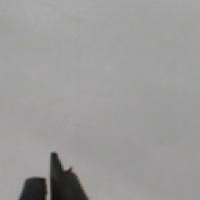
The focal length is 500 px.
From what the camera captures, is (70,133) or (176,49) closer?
(176,49)

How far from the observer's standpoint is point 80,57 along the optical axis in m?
0.352

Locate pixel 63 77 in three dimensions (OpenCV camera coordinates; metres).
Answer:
(-0.026, -0.016, 0.359)

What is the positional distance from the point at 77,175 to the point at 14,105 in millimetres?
70

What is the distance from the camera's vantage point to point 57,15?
35.4 cm

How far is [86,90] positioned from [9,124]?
0.070 metres

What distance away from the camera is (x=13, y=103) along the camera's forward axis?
37.6 centimetres

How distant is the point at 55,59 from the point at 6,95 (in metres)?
0.050

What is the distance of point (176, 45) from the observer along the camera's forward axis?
330 millimetres

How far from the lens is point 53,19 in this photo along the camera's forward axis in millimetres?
356

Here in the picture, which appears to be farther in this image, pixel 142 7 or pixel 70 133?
pixel 70 133

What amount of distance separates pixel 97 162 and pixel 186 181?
0.201ft

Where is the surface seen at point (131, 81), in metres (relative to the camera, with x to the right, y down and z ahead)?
(0.021, -0.012, 0.343)

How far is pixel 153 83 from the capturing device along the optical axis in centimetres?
33.8

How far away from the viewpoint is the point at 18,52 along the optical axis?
368 millimetres

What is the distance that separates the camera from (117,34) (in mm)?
341
